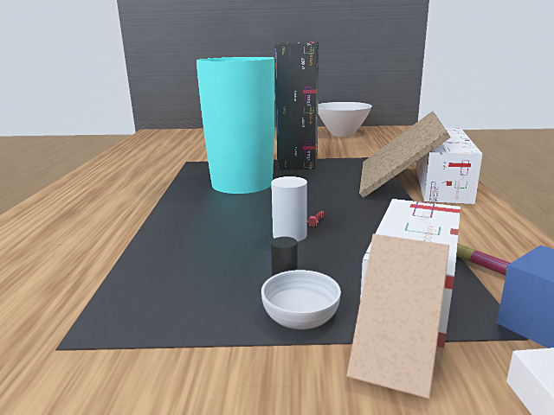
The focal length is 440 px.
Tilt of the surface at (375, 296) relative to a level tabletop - 49 degrees
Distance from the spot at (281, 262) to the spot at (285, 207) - 3 inches
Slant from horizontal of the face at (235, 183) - 86 degrees
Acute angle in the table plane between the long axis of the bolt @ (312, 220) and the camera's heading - 30 degrees
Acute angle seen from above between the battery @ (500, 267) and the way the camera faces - 37 degrees
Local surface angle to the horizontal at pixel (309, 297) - 0 degrees
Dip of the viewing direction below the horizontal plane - 22 degrees
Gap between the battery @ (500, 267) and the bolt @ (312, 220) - 5 inches
